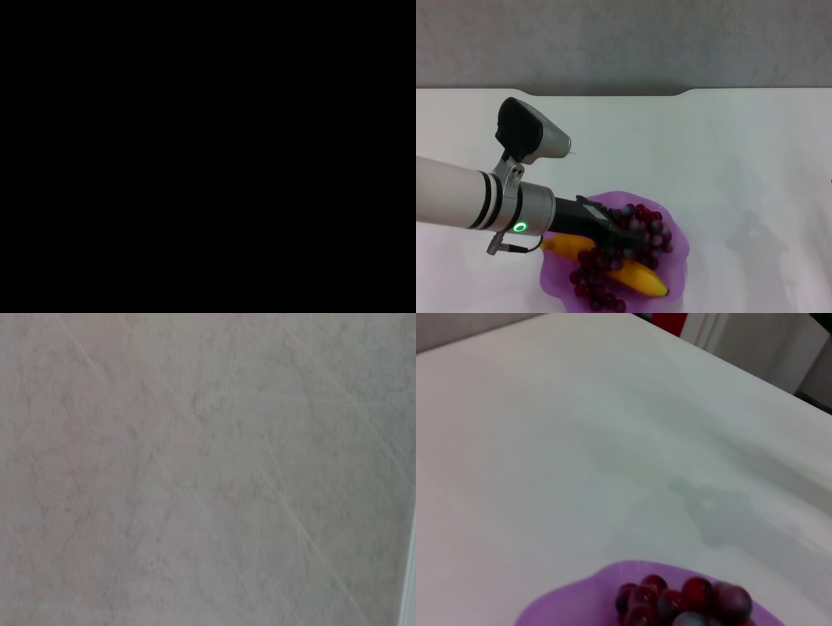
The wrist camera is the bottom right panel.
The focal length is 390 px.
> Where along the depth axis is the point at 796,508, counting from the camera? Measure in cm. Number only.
44.9
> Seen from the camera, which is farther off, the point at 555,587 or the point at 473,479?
point at 473,479
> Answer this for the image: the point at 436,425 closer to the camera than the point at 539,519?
no
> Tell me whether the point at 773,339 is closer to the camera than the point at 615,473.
no
